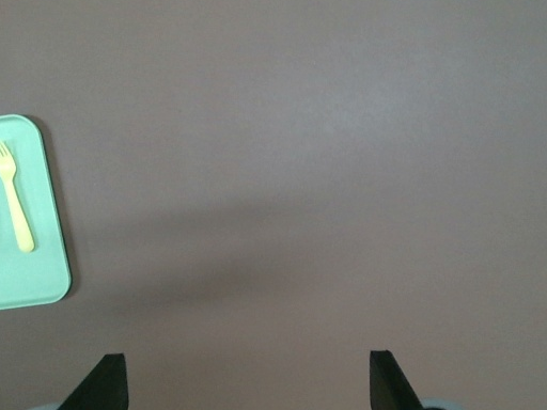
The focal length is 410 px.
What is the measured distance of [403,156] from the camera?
21.76 inches

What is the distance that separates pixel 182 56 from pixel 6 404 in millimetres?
581

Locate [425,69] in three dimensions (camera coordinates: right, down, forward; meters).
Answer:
(0.199, -0.177, 0.537)

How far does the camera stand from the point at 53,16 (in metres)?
0.548

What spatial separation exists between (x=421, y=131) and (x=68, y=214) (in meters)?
0.498

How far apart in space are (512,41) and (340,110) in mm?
237

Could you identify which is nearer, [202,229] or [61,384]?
[202,229]

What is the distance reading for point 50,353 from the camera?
0.610 meters

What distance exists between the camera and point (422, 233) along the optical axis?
1.853ft

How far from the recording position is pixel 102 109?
1.840 ft

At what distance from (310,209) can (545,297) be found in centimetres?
35.2

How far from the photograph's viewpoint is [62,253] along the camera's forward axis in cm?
58.6

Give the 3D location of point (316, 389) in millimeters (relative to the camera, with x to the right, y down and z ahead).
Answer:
(63, 269, 600)

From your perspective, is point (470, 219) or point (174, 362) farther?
point (174, 362)

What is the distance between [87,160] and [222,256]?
230 mm

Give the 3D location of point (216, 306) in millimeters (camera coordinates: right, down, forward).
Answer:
(-82, 146, 590)

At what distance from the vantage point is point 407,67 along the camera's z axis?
538 mm

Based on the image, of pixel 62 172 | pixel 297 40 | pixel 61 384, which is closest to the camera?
pixel 297 40

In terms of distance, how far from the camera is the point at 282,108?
0.551 m

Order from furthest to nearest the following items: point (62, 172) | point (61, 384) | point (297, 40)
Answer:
1. point (61, 384)
2. point (62, 172)
3. point (297, 40)

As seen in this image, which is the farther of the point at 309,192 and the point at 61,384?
the point at 61,384

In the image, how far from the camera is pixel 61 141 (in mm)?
569

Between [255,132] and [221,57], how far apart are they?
0.109 m
